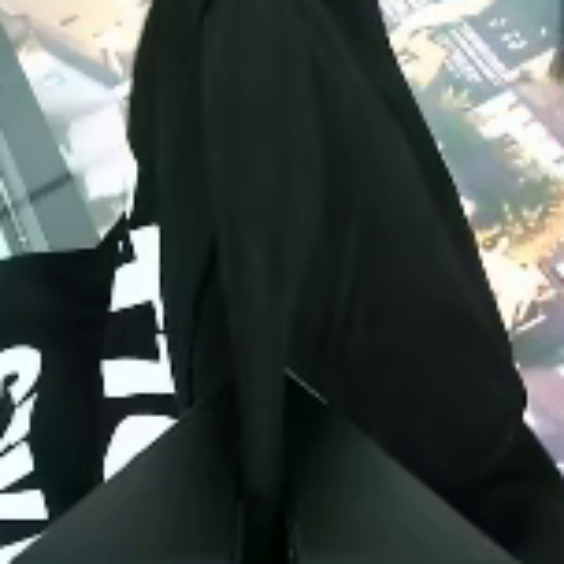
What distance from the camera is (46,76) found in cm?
71.7

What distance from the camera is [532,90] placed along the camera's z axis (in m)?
0.580

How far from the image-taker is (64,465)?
0.474 meters

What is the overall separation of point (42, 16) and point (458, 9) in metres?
0.365

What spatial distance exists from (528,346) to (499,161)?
0.136 meters

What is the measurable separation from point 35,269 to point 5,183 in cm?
13.4

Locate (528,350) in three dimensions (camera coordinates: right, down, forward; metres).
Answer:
(0.139, 0.039, 0.483)

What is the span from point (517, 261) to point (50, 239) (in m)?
0.329

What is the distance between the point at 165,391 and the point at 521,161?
0.269m

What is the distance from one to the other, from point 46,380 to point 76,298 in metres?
0.064

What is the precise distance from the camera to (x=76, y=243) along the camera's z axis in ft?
2.007

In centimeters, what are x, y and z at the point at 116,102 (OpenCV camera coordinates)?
(-13.1, -14.3, 67.7)

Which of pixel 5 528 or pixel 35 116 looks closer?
pixel 5 528

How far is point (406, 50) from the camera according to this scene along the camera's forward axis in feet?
2.054

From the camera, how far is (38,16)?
0.760 metres

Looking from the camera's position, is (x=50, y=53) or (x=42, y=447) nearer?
(x=42, y=447)

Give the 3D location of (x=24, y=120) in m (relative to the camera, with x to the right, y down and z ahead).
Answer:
(-0.211, -0.132, 0.695)

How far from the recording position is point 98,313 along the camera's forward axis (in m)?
0.537

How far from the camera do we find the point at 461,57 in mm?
610

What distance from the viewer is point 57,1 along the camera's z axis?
764 mm

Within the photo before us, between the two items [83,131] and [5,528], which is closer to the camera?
[5,528]
